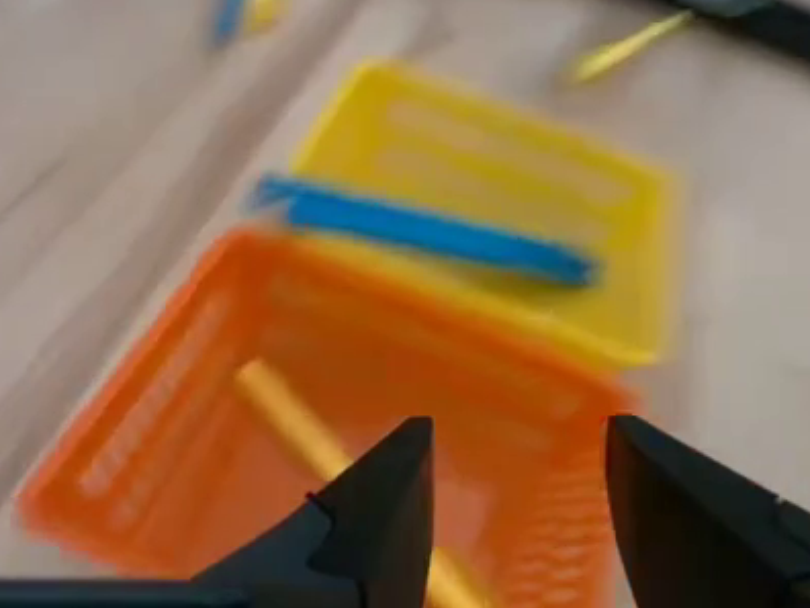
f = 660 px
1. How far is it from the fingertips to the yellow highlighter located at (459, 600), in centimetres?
13.7
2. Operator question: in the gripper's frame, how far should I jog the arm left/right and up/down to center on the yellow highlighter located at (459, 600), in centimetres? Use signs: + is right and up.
-0.9, -11.0
